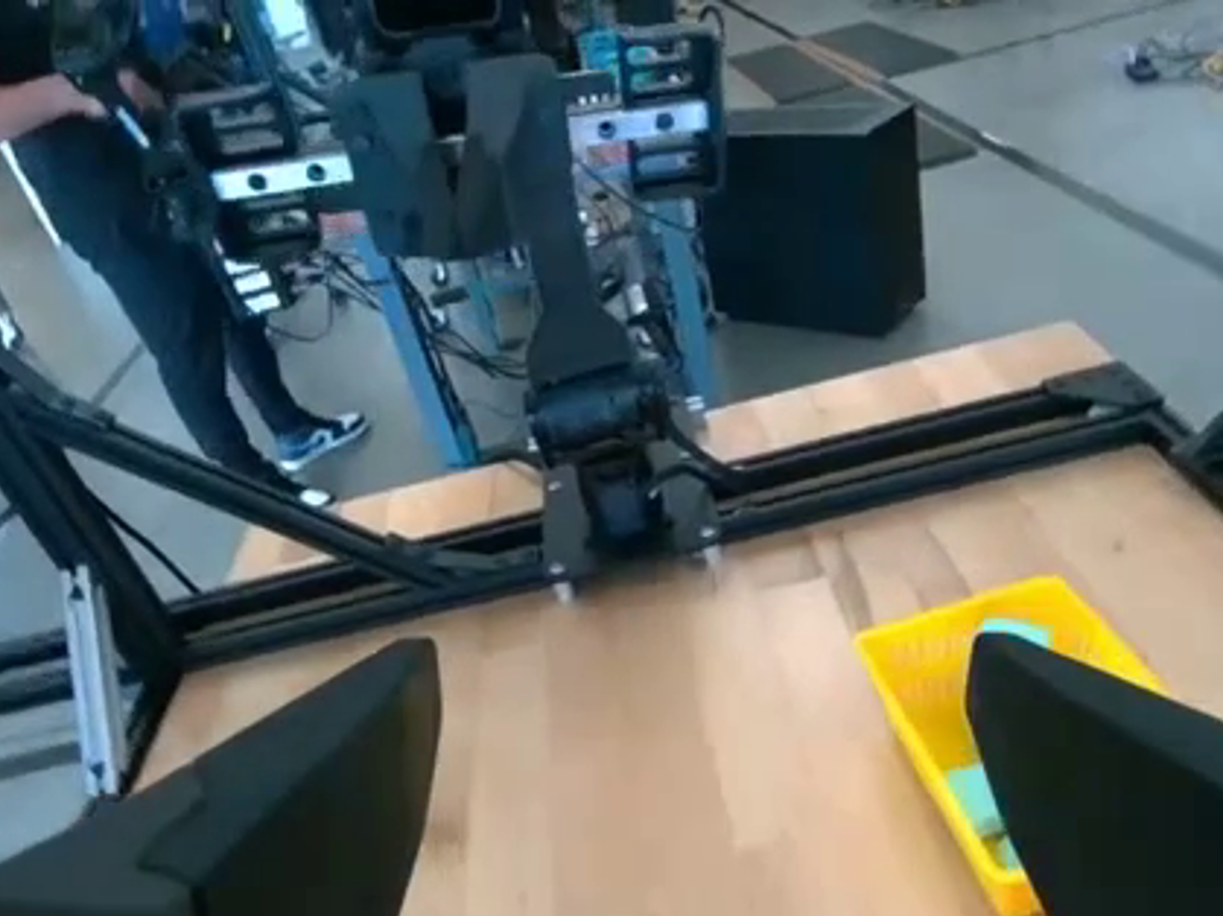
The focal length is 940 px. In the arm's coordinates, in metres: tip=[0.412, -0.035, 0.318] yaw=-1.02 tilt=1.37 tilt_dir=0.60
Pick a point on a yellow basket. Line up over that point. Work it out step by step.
Yellow basket: pixel (915, 651)
Going straight down, the gripper lands: below the picture
Gap right in the picture ≈ 0.078 m
Gap up in the picture ≈ 0.296 m
Picture right, in the arm's axes = (cos(yaw), sin(yaw)) = (cos(-1.02), sin(-1.02)) = (0.523, -0.852)
Picture up, in the arm's axes = (-sin(yaw), cos(yaw)) = (0.852, 0.523)
Move = gap right · picture right + gap up · picture up = 0.078 · (0.523, -0.852) + 0.296 · (0.852, 0.523) = (0.293, 0.088) m
Goal = tip + move = (0.412, -0.035) + (0.293, 0.088) = (0.705, 0.053) m
Distance to move = √(0.293² + 0.088²) = 0.306 m
Lined up before moving (within 0.02 m)? 0.306 ≥ 0.02, so no
